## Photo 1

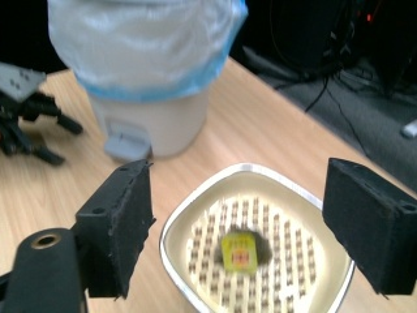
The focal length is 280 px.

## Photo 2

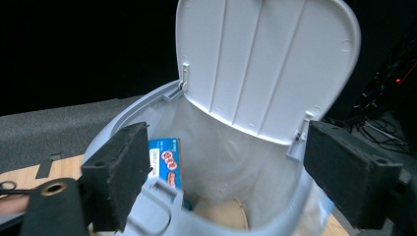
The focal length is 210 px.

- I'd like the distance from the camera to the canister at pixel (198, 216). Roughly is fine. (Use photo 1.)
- 264 mm
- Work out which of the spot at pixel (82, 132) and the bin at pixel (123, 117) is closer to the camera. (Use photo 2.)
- the bin at pixel (123, 117)
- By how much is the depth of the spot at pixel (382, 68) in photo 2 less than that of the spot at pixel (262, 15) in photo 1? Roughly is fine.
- 276 mm
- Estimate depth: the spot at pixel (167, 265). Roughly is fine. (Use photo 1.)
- 214 mm
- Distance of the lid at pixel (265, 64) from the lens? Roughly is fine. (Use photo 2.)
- 200 mm
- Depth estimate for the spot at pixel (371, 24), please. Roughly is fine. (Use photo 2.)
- 1098 mm
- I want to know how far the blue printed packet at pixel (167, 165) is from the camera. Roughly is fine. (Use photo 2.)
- 239 mm
